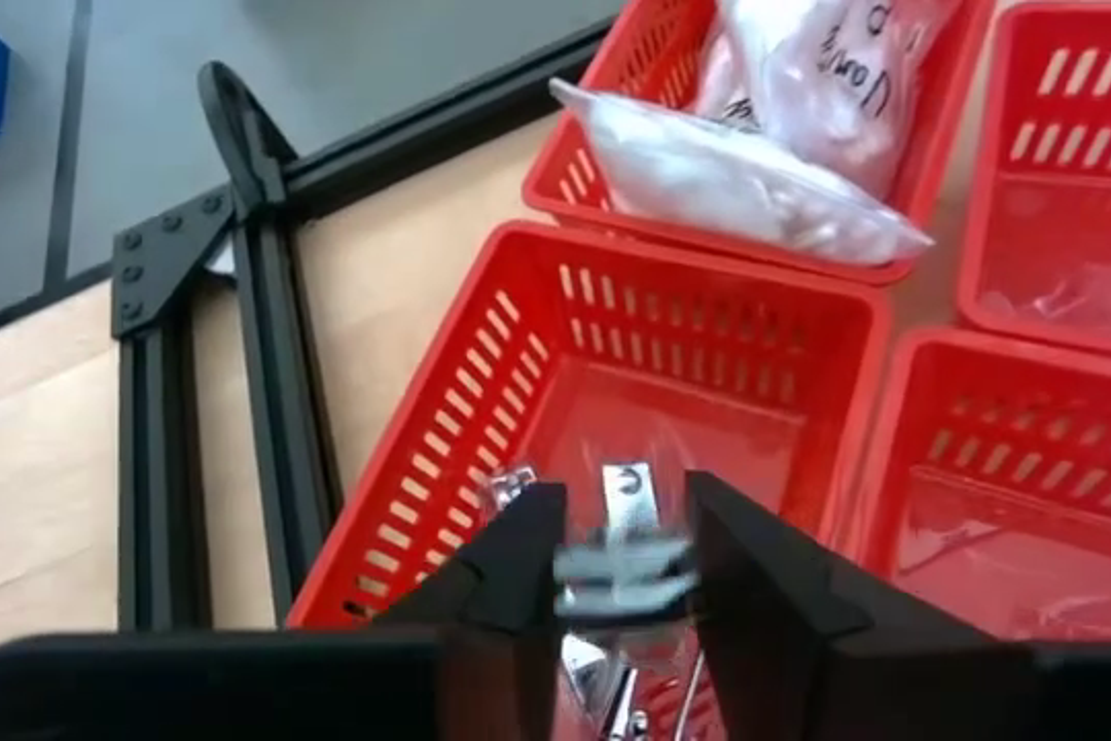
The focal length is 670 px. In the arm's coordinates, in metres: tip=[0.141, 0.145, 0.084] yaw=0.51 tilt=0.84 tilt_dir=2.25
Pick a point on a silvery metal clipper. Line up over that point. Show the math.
Silvery metal clipper: pixel (616, 567)
Going straight down, the gripper lands at: (656, 594)
Gap right in the image ≈ 0.000 m
Gap up in the image ≈ -0.015 m (measured parallel to the ground, though from here the point appears above the landing spot)
Image right, in the arm's axes = (cos(yaw), sin(yaw)) = (cos(0.51), sin(0.51)) = (0.873, 0.488)
Image up, in the arm's axes = (-sin(yaw), cos(yaw)) = (-0.488, 0.873)
Move = gap right × image right + gap up × image up = 0.000 × (0.873, 0.488) + (-0.015) × (-0.488, 0.873) = (0.007, -0.013) m
New position = tip + move = (0.141, 0.145) + (0.007, -0.013) = (0.148, 0.132) m
Length of the move = √(0.007² + (-0.013)²) = 0.015 m
Lined up before the move (within 0.02 m)? 0.015 < 0.02, so yes
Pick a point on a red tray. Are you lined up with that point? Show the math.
Red tray: pixel (719, 340)
Going straight down, the gripper lands at: (656, 594)
Gap right in the image ≈ 0.024 m
Gap up in the image ≈ 0.067 m
Image right, in the arm's axes = (cos(yaw), sin(yaw)) = (cos(0.51), sin(0.51)) = (0.873, 0.488)
Image up, in the arm's axes = (-sin(yaw), cos(yaw)) = (-0.488, 0.873)
Move = gap right × image right + gap up × image up = 0.024 × (0.873, 0.488) + 0.067 × (-0.488, 0.873) = (-0.012, 0.070) m
New position = tip + move = (0.141, 0.145) + (-0.012, 0.070) = (0.129, 0.215) m
Length of the move = √((-0.012)² + 0.070²) = 0.071 m
Lined up (within 0.02 m)? 0.071 ≥ 0.02, so no
